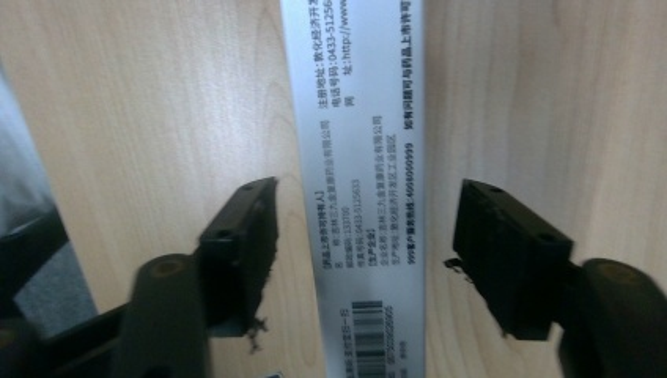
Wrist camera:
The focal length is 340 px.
The camera is separated from the carton located at (357, 118) by 0.078 m.
The camera is separated from the surface at (134, 158) by 0.174 m.
The camera is separated from the surface at (87, 213) by 0.184 m.
The camera is separated from the surface at (213, 166) by 0.175 m.
The camera is separated from the surface at (639, 106) by 0.163 m.
The camera is separated from the surface at (40, 35) by 0.155 m.
The estimated depth of the surface at (252, 55) from the camera is 0.157 m.
The surface at (637, 38) has a depth from the camera of 0.153 m.
